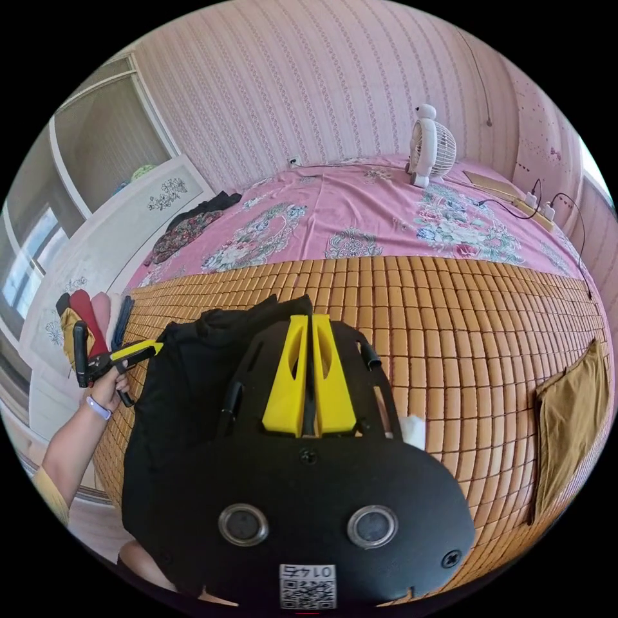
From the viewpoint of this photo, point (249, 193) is 103 cm away.
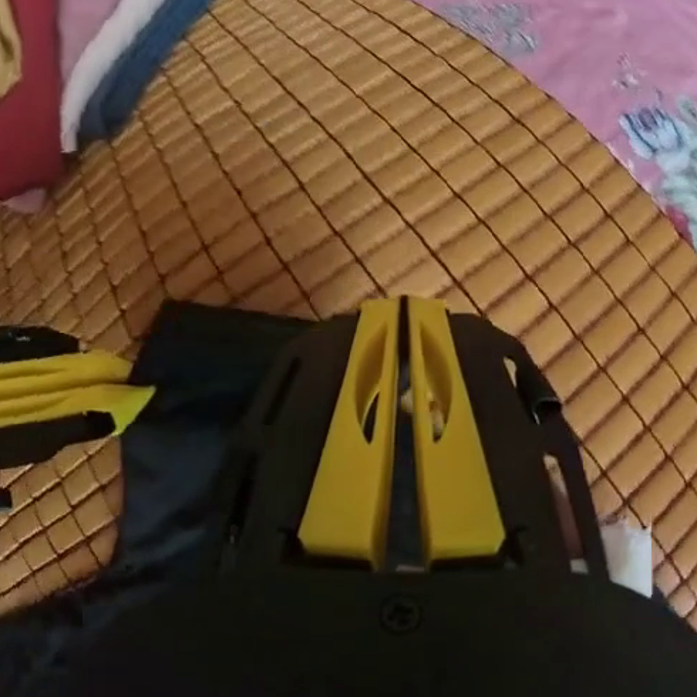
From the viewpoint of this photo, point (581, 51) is 27 cm away.
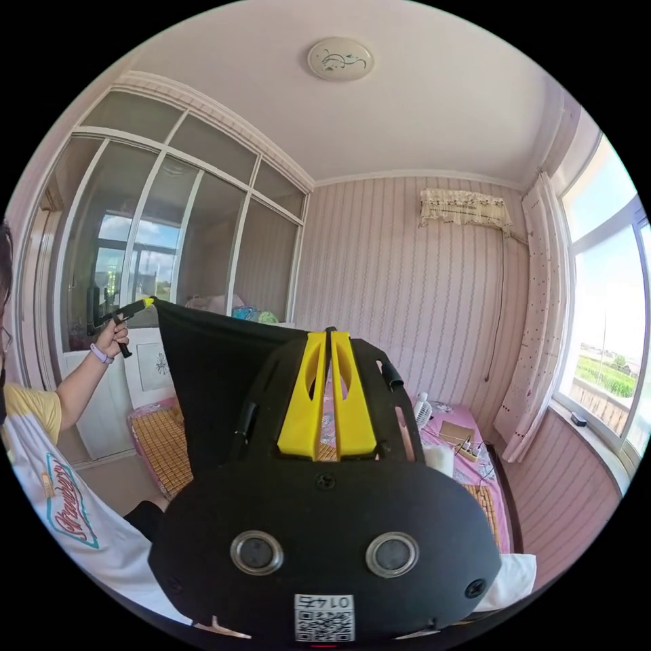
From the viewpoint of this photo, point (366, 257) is 229 cm away.
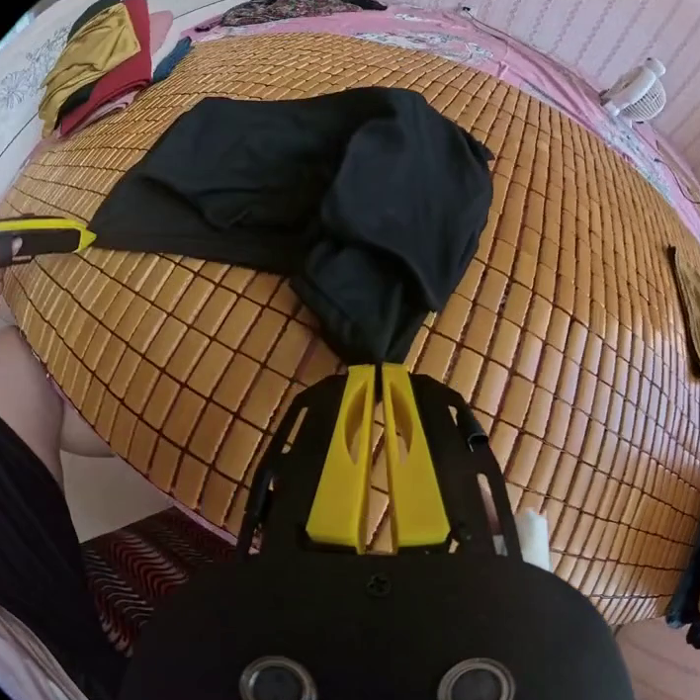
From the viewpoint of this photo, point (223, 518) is 18 cm away.
